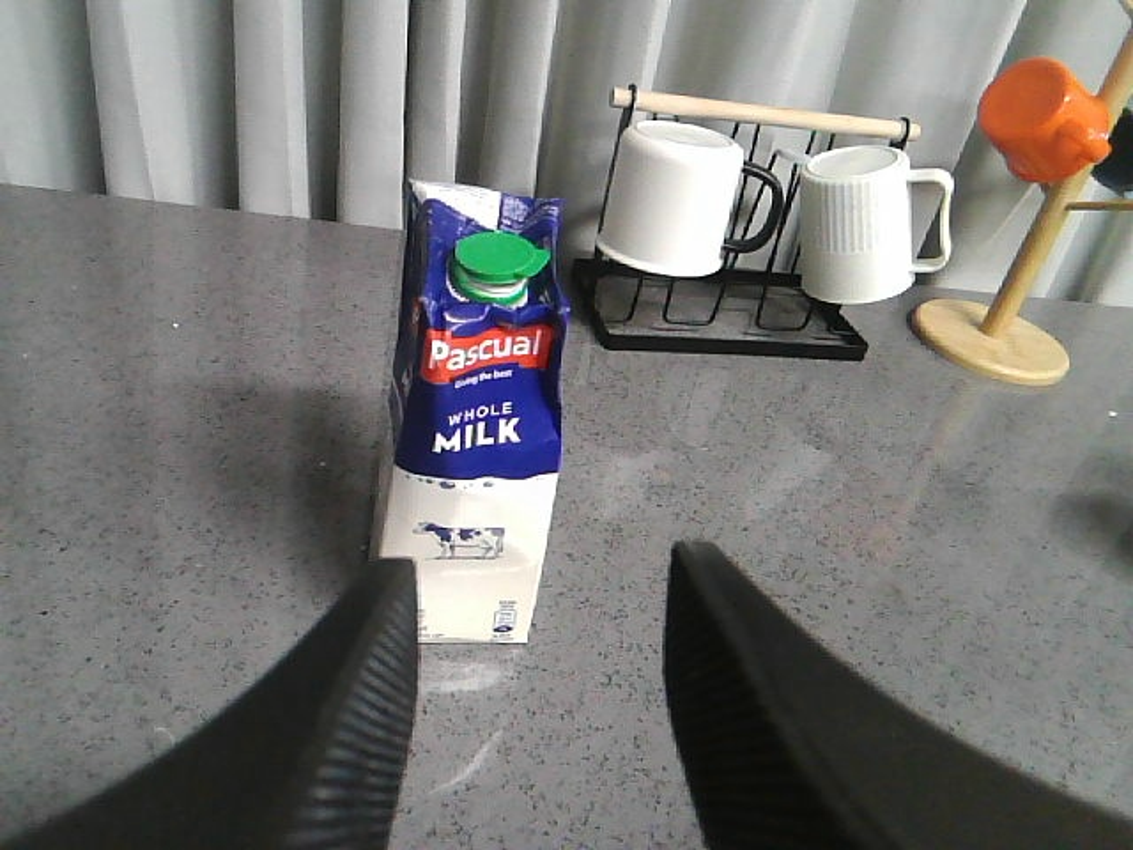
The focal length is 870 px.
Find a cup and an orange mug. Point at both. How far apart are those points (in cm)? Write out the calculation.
Cup: pixel (670, 202), depth ≈ 58.9 cm
Orange mug: pixel (1040, 115), depth ≈ 62.3 cm
Gap across the image ≈ 27.5 cm
Depth gap = 62.3 − 58.9 = 3.4 cm
Straight-line distance = √(gap across the image² + depth gap²) = √(27.5² + 3.4²) = 27.7 cm
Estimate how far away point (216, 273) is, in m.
0.659
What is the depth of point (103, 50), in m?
0.681
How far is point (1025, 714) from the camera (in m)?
0.429
